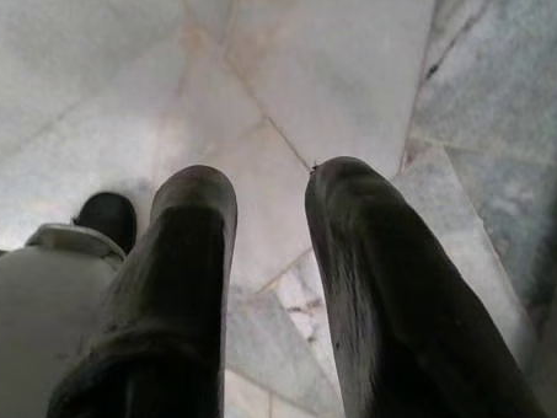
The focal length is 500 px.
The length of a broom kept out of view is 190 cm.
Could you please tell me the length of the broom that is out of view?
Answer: 190 cm
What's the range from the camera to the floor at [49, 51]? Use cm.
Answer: 56.0 centimeters.
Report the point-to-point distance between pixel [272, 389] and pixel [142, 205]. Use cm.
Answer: Around 30.6 centimeters, point to point.
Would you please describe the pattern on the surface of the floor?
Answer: The floor has a marbled look with veins and streaks in pale and grey tones.
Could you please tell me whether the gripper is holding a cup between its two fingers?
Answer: No, there is no cup between the gripper's fingers.
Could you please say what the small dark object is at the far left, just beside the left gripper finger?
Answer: It appears to be the toe of a dark shoe.
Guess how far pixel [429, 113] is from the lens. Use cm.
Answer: The depth is 65.2 centimeters.
